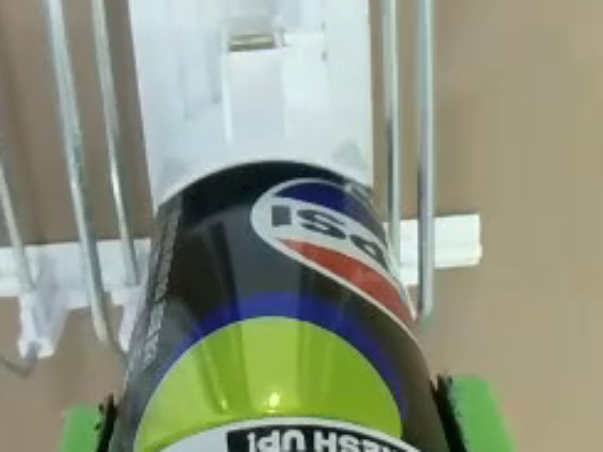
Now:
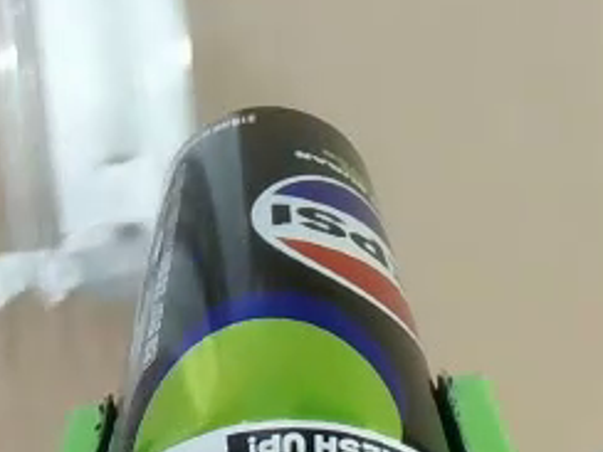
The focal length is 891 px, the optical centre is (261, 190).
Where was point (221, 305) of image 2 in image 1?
moved
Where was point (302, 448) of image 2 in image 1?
moved
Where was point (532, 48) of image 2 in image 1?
out of view
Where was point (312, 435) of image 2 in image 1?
moved
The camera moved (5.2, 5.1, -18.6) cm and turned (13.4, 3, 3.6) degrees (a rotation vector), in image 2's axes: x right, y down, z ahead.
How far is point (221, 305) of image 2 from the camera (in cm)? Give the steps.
In image 1: it moved, so can't triangulate
Depth ≈ 13.7 cm
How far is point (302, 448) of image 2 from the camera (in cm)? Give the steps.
In image 1: it moved, so can't triangulate
Depth ≈ 10.6 cm
